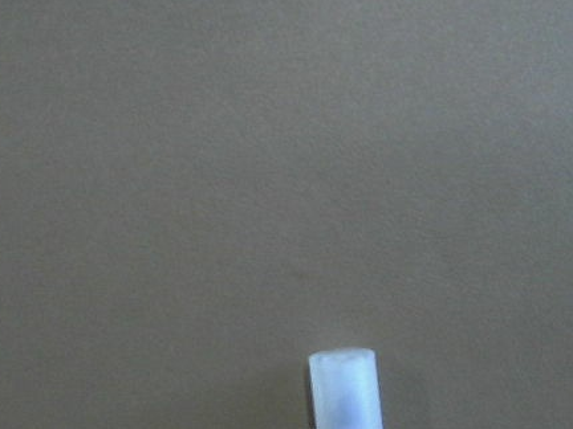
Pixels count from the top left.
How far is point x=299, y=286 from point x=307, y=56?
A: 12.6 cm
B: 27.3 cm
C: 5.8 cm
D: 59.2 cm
C
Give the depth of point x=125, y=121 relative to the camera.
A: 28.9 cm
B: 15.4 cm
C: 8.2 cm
B
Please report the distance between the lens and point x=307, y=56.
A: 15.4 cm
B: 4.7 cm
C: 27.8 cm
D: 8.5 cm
A
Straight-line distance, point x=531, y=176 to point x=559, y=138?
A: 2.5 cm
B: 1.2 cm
B
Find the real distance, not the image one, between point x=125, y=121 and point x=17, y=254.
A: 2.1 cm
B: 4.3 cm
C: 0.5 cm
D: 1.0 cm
B
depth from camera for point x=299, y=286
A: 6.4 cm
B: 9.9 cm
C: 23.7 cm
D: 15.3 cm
D
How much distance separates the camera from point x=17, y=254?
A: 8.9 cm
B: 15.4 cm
B
